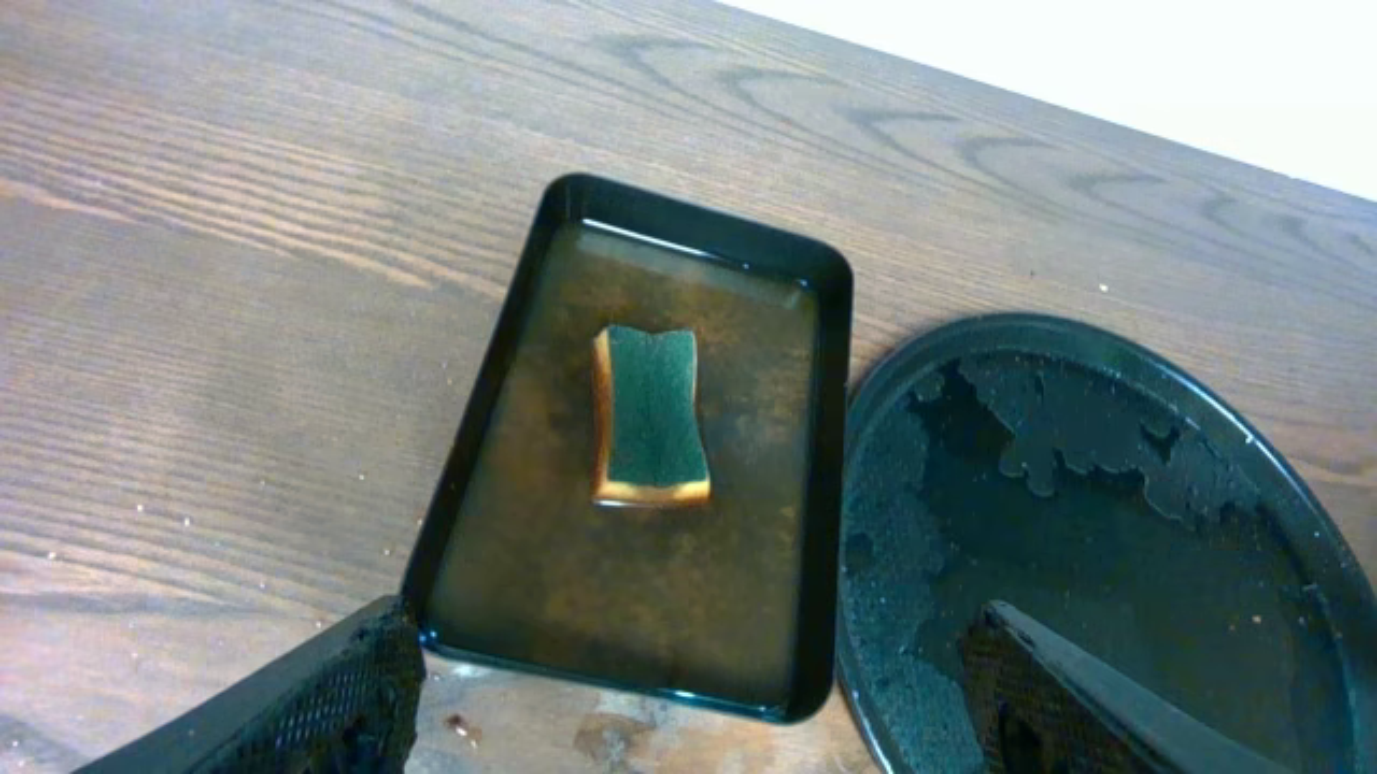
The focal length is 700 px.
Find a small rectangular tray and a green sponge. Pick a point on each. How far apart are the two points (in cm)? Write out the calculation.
Small rectangular tray: at (661, 603), depth ~ 33.7 cm
Green sponge: at (652, 461), depth ~ 33.9 cm
Gap in the image plane ~ 6.8 cm
Depth gap = 33.9 - 33.7 = 0.2 cm
Total distance = sqrt(gap in the image plane**2 + depth gap**2) = sqrt(6.8**2 + 0.2**2) = 6.8 cm
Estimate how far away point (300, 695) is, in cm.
6.8
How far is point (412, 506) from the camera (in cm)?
33.4
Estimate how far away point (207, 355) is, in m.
0.345
